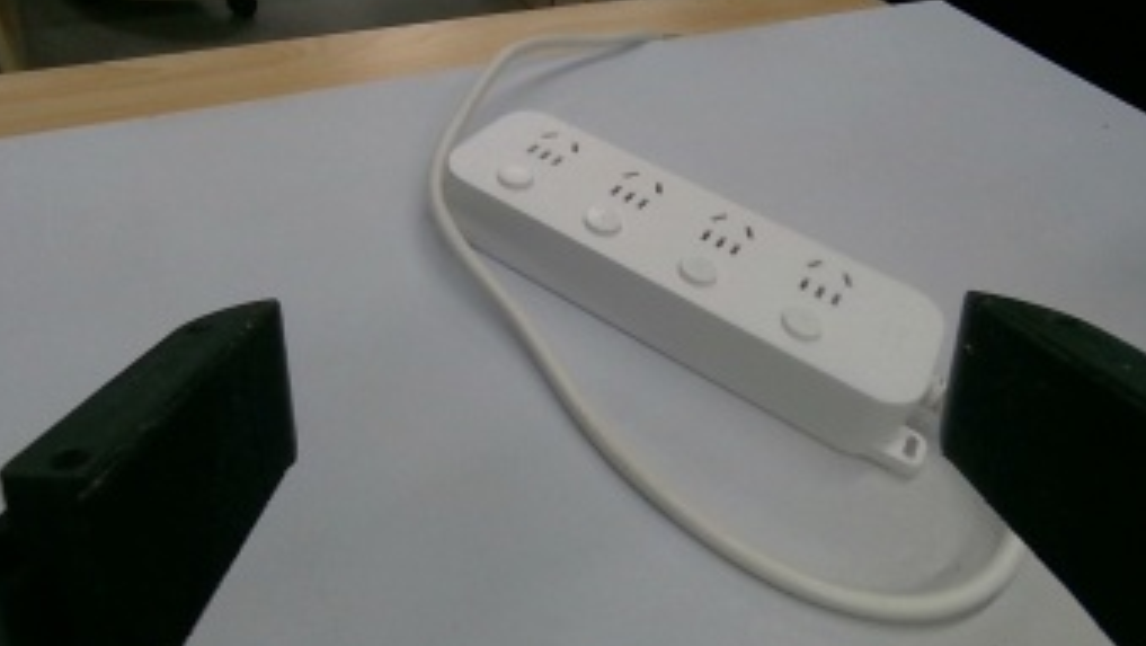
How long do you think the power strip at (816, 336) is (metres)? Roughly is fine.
That's around 0.20 metres.
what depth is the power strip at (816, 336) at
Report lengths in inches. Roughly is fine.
The power strip at (816, 336) sits about 10 inches away.
